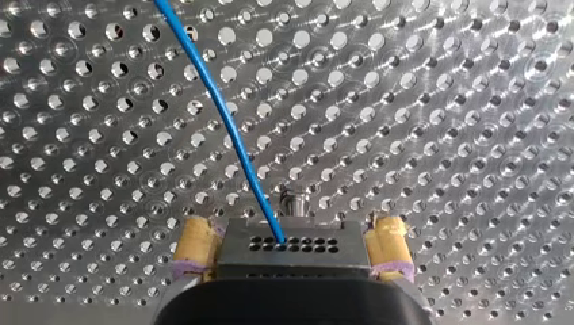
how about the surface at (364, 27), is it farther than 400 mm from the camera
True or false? False
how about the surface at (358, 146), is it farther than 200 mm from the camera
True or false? True
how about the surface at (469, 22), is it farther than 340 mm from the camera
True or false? False
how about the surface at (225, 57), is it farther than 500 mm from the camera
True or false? False
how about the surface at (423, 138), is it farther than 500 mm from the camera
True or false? False
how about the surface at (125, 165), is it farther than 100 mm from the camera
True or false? True
